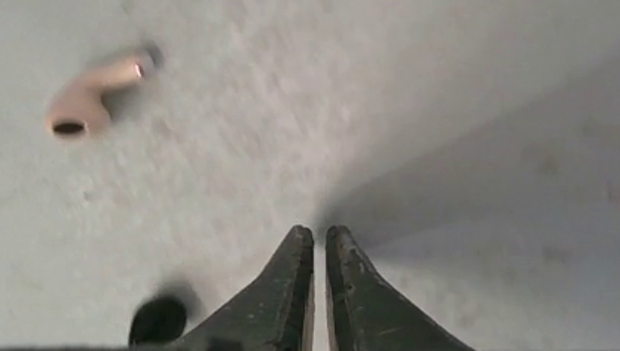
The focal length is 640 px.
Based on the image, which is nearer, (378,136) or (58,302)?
(378,136)

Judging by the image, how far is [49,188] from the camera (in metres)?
0.184

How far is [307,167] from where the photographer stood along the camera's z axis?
0.487 feet

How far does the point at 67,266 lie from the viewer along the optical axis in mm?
194

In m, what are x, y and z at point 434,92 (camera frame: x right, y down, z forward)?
(0.025, -0.017, 0.130)

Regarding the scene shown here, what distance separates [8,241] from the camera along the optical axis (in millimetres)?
201

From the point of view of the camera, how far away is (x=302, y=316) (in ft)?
0.302

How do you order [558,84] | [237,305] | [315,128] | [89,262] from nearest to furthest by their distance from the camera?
[237,305]
[558,84]
[315,128]
[89,262]

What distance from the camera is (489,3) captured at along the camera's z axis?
4.69 inches

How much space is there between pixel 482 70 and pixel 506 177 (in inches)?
0.90

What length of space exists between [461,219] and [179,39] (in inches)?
2.99

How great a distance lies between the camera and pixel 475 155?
13.1 centimetres

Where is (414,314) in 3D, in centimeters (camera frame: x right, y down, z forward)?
(1.5, 2.0, 9.2)

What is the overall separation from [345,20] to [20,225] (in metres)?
0.124

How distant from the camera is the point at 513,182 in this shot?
0.427 ft

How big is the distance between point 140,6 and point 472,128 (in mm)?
81

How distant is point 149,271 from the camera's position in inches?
7.12

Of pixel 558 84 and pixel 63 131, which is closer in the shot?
pixel 558 84

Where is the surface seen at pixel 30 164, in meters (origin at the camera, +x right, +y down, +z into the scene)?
(-0.080, -0.003, 0.184)

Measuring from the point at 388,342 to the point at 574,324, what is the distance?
74mm

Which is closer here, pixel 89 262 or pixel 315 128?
pixel 315 128

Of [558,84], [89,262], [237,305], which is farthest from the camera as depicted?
[89,262]

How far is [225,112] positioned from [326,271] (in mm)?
55
